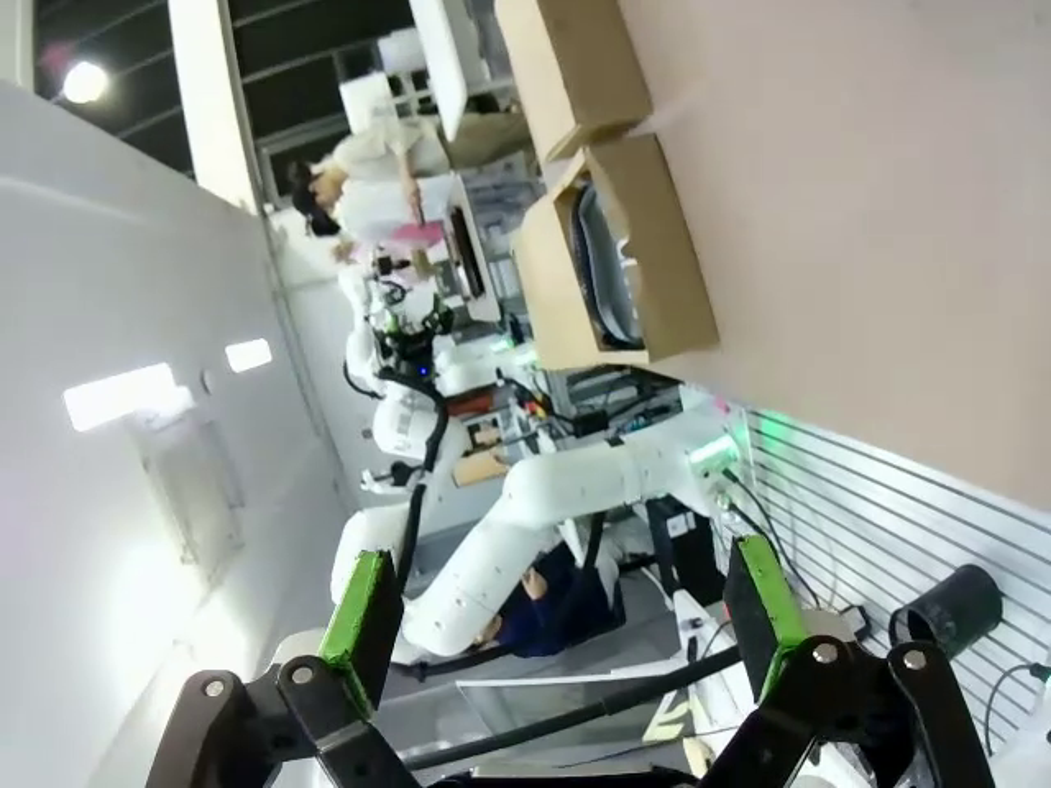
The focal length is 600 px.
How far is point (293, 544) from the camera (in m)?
4.187
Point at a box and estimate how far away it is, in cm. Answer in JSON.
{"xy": [629, 168], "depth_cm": 59.1}
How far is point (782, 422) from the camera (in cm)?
80.7
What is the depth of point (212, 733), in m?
0.078
